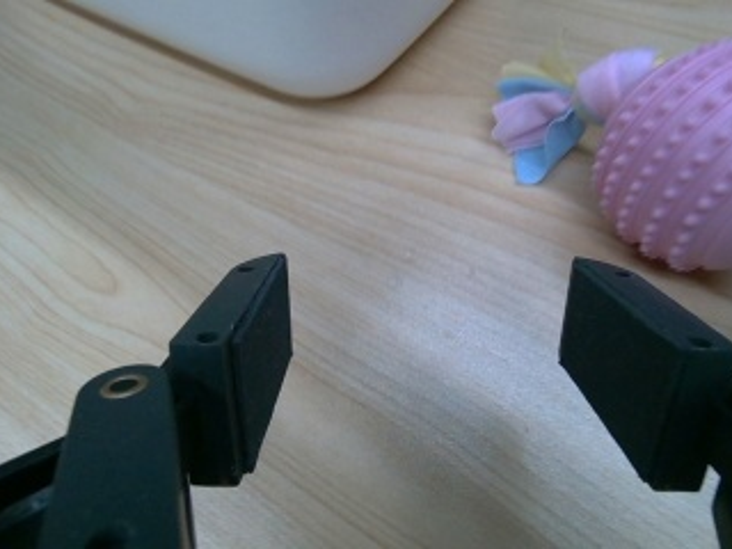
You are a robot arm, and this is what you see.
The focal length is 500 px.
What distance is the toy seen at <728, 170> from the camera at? 10.6 cm
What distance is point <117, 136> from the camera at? 19.1 cm
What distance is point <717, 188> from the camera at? 10.8 cm
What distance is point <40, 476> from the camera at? 6.2 cm
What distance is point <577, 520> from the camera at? 11.4 cm
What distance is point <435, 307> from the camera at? 14.4 cm
